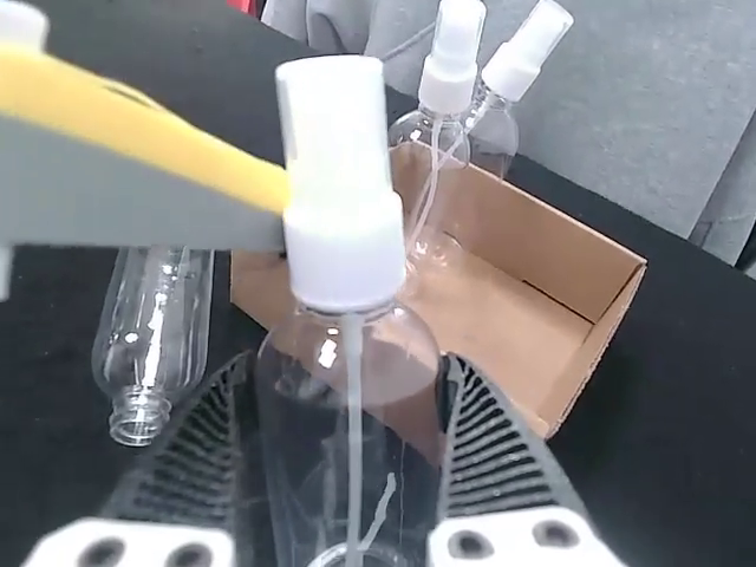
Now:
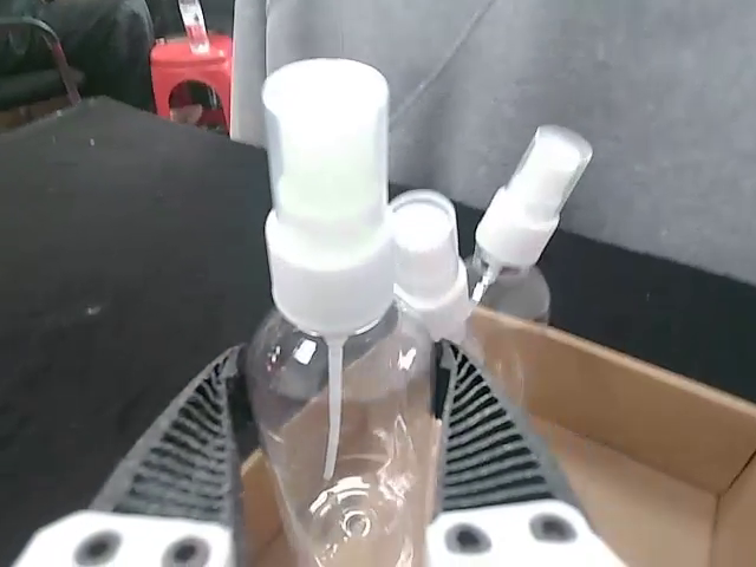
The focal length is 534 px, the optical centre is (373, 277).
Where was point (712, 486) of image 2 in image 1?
[592, 315]
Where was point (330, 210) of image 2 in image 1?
moved
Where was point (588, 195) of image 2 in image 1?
[551, 138]
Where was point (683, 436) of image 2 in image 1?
[580, 272]
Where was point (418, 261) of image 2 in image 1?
[449, 53]
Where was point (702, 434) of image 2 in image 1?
[593, 271]
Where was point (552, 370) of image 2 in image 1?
[500, 213]
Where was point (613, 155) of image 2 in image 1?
[578, 107]
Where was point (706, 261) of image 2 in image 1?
[626, 204]
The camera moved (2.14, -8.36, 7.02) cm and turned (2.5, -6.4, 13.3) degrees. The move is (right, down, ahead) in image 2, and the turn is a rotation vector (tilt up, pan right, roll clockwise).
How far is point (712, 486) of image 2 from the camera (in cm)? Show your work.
Match in image 1: (592, 315)
Lens distortion: small
Without the rotation = (592, 315) rotated by (-2.5, 6.4, -13.3) degrees = (671, 279)
Parallax in y = 279 - 486 = -207 px
Pixels from centre = 279 - 277 = 2 px
Depth = (focal length * move down - pixels from centre * move ahead) / parallax = (534 * (-8.36) - 2 * 7.02) / (-207) = (-4464.24 - 14.04) / (-207) = -4478.28 / (-207) = 21.6 cm
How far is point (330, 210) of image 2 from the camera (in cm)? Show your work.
Match in image 1: it moved, so can't triangulate
Depth by eye: about 8.5 cm
